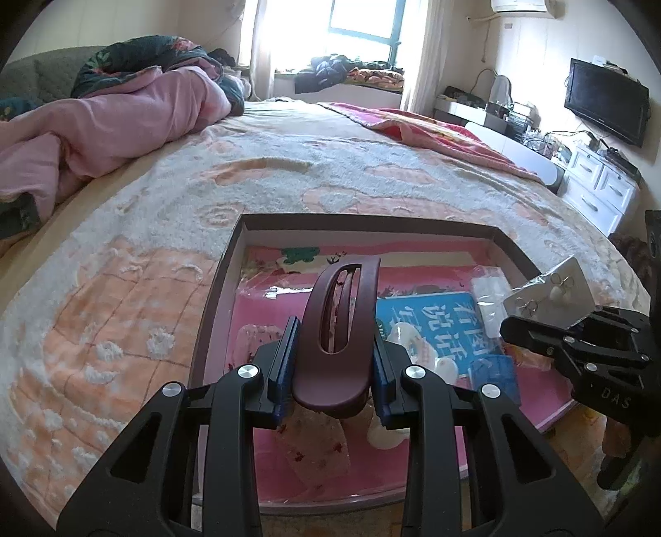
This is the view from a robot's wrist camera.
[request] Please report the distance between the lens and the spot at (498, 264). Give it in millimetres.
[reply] Approximately 262 mm.
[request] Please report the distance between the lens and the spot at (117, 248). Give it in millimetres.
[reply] Approximately 217 mm.
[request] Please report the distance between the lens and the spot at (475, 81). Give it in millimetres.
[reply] Approximately 2070 mm.
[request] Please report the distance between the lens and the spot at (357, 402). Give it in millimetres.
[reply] Approximately 79 mm.
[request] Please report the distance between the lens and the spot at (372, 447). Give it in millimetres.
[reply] Approximately 112 mm.
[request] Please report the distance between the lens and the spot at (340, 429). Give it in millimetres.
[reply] Approximately 101 mm.
